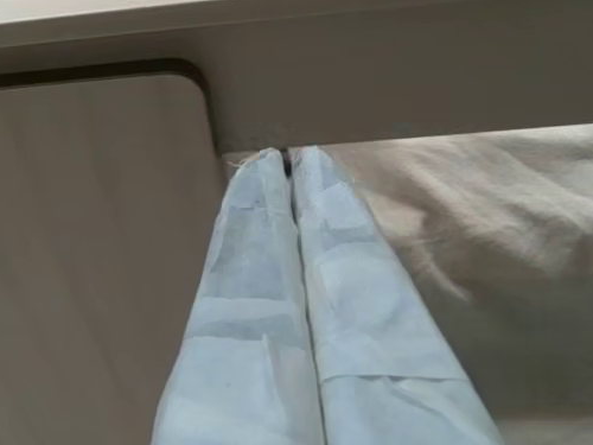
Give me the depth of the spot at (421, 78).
429 mm.
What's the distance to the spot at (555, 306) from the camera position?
727 mm.
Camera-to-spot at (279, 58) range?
416 mm.
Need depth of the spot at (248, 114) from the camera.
443 mm.
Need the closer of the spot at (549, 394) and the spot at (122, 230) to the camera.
The spot at (122, 230).
